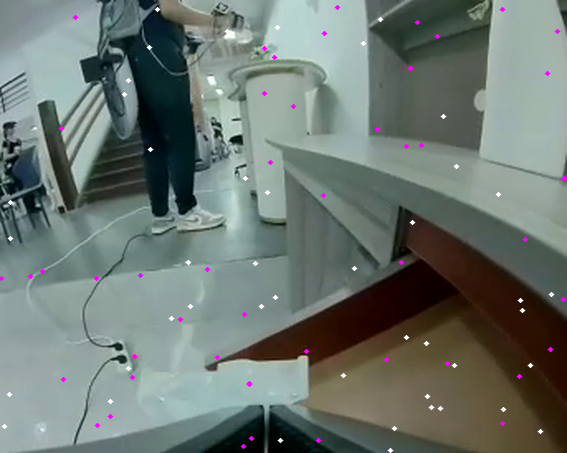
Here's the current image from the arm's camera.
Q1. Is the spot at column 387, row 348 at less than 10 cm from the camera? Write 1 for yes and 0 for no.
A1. 0

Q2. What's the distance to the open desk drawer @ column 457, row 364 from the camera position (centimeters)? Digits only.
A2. 13.7

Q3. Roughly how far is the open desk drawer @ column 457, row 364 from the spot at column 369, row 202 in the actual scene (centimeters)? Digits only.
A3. 14.6

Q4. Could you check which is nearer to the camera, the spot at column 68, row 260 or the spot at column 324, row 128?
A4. spot at column 68, row 260

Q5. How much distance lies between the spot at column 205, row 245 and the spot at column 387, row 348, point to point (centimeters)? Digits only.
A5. 103.6

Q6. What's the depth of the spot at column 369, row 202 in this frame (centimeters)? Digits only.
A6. 21.9

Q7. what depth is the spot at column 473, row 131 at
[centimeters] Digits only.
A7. 50.4

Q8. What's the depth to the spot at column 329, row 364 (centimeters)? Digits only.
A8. 18.9

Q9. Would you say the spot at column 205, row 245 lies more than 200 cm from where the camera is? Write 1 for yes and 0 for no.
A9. 0

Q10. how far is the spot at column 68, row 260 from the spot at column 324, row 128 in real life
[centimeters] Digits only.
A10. 167.8

